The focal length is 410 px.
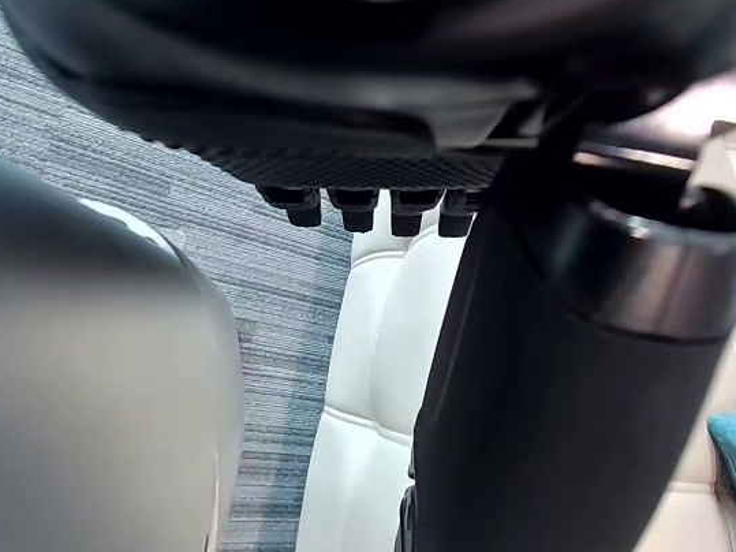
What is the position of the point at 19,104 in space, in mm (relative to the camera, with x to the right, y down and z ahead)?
(-415, -204, 511)

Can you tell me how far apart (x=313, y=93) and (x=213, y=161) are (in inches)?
1.27

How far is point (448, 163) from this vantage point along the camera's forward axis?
0.060 meters

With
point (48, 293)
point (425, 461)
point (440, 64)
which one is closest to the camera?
point (440, 64)

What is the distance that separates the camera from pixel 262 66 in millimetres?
46

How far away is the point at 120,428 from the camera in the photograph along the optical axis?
158mm

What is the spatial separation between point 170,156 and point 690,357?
0.633m

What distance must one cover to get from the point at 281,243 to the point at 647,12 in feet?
1.981

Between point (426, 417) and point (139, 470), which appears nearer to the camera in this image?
point (426, 417)

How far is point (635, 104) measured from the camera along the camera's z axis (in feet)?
0.147

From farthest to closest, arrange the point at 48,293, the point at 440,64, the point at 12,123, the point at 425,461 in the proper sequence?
the point at 12,123
the point at 48,293
the point at 425,461
the point at 440,64

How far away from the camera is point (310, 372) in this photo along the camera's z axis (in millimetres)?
611

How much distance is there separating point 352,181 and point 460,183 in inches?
0.78

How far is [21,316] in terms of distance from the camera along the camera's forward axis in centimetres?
12.6

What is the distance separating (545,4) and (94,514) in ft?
0.610

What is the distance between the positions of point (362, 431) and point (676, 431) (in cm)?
42.1

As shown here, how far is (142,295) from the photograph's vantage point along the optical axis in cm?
20.1

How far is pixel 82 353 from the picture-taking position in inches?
5.75

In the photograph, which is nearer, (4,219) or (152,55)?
(152,55)

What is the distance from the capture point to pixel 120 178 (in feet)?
1.786

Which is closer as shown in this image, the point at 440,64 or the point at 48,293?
the point at 440,64

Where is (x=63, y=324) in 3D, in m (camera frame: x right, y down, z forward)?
(-0.100, 0.016, 0.140)

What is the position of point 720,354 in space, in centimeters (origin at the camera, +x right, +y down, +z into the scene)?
(4.3, 1.0, 4.6)
